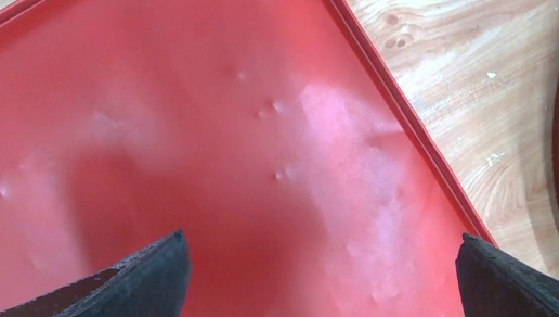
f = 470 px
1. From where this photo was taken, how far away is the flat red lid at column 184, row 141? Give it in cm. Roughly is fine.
20 cm
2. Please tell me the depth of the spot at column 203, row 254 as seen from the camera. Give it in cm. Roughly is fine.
20 cm
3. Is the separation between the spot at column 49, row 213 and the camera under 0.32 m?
yes
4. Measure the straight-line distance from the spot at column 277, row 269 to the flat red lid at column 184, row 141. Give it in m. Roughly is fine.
0.07 m
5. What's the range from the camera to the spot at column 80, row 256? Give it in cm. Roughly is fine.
19 cm
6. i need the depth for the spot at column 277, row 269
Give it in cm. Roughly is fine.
20 cm
